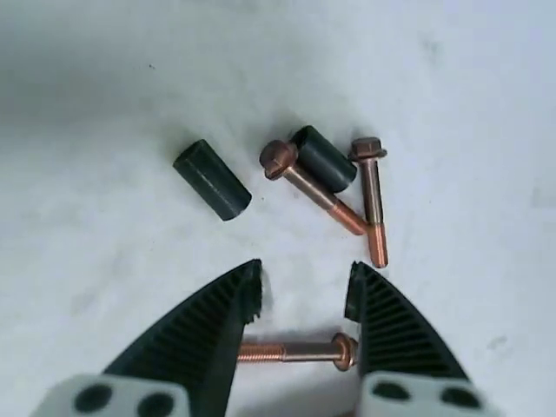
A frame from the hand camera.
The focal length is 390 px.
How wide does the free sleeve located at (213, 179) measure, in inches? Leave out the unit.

0.7

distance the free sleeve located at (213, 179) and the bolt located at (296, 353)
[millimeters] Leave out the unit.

107

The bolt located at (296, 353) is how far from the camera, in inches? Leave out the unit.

8.3

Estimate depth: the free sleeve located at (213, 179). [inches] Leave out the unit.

6.6

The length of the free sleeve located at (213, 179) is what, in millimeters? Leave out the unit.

37

